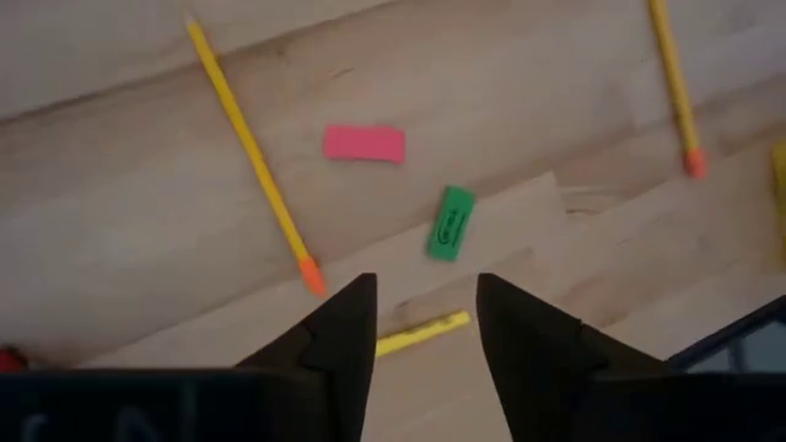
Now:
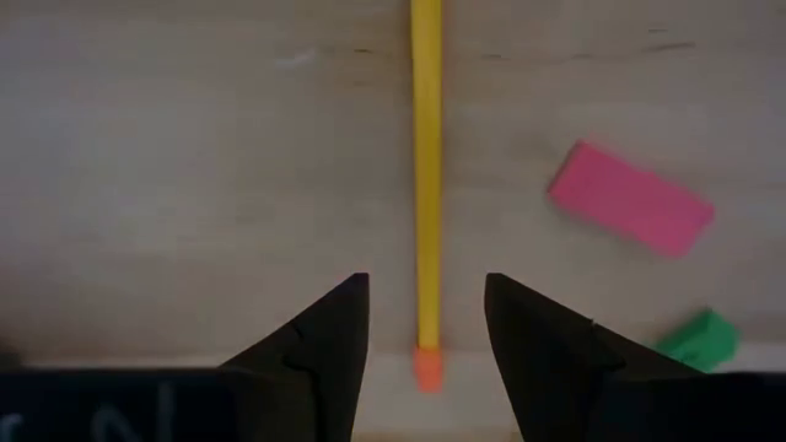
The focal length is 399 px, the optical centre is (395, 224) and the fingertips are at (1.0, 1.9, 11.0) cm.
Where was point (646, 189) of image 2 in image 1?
[368, 134]
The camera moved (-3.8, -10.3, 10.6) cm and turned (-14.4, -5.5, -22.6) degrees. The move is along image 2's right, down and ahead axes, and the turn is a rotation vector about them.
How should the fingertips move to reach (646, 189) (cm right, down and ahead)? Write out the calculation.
Match in image 1: (368, 134)
Lens distortion: small
With the camera's turn undone = (368, 134) rotated by (14.4, 5.5, 22.6) degrees = (466, 26)
Parallax in x = 466 - 646 = -180 px
Pixels from centre = 466 - 395 = 71 px
Depth = (focal length * move right - pixels from centre * move ahead) / parallax = (399 * (-3.8) - 71 * 10.6) / (-180) = (-1516.2 - 752.6) / (-180) = -2268.8 / (-180) = 12.6 cm
Right of the camera = (x - centre x) * depth / focal length = (646 - 395) * 12.6 / 399 = 7.9 cm
Down from the camera = (y - centre y) * depth / focal length = (189 - 224) * 12.6 / 399 = -1.1 cm
Offset = (right, down, depth) - fingertips = (7.9, -1.1, 12.6) - (1.0, 1.9, 11.0) = (6.9, -3.0, 1.6) cm
Would the fingertips close on that exact spot? no
